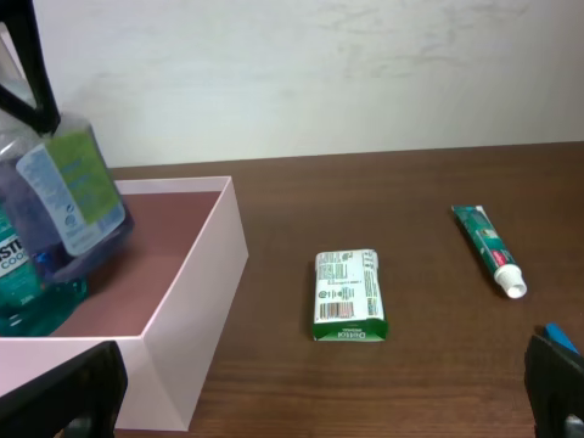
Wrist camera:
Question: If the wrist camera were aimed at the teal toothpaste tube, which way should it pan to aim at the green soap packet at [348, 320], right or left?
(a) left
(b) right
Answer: (a)

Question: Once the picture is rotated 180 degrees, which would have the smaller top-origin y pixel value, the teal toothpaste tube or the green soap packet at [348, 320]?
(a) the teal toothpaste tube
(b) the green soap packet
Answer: (b)

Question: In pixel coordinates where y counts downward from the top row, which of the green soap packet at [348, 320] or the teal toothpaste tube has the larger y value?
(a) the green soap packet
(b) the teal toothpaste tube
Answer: (a)

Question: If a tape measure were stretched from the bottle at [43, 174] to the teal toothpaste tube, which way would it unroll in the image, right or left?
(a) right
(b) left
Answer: (a)

